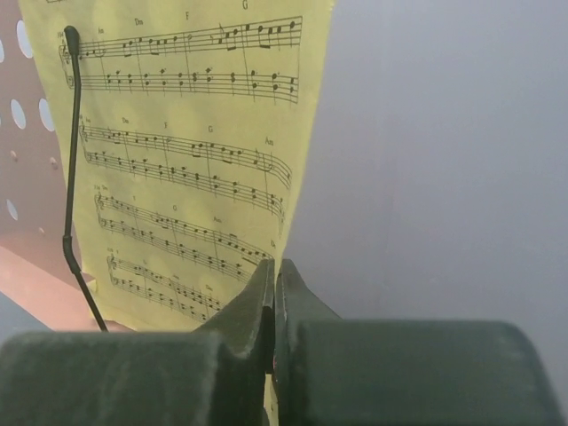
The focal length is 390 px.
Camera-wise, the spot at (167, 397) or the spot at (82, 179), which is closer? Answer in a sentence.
The spot at (167, 397) is in front.
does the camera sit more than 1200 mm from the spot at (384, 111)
nope
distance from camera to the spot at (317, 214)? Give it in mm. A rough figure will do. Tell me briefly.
Maybe 736 mm.
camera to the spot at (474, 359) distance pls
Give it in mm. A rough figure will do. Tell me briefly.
Estimated at 32 mm.
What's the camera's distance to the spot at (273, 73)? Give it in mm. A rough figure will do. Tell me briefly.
Looks like 138 mm.
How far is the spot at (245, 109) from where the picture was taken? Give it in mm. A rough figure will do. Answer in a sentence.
It's roughly 150 mm from the lens.
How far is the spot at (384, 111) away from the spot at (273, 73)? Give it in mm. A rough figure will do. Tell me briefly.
Somewhere around 426 mm.
